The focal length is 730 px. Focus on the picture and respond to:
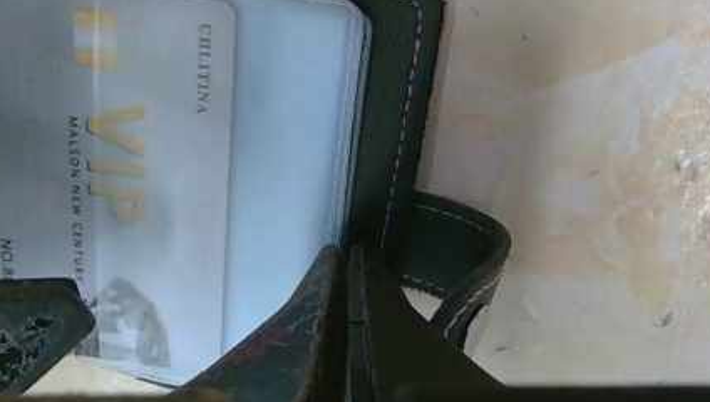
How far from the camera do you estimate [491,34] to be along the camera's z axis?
0.132m

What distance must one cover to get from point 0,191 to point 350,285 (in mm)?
84

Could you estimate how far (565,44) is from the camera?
0.422 ft

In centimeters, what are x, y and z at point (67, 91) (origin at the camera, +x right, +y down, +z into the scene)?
(-5.8, -2.2, 14.5)

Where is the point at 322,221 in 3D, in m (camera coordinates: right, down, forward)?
(-0.006, 0.004, 0.146)

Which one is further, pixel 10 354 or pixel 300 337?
pixel 10 354

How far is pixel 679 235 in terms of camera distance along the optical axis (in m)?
0.137

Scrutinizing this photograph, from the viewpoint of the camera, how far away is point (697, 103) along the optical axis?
0.127m

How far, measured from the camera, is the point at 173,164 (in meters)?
0.148

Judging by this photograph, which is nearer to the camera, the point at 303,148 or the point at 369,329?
the point at 369,329

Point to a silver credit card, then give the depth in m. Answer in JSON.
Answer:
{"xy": [114, 154], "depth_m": 0.149}

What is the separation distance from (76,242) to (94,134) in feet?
0.084

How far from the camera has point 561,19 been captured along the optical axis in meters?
0.127

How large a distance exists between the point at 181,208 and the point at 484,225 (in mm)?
62

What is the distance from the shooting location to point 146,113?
0.145 metres

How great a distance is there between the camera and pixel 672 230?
13.6cm

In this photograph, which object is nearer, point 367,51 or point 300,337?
point 300,337

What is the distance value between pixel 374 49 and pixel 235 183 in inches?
1.55
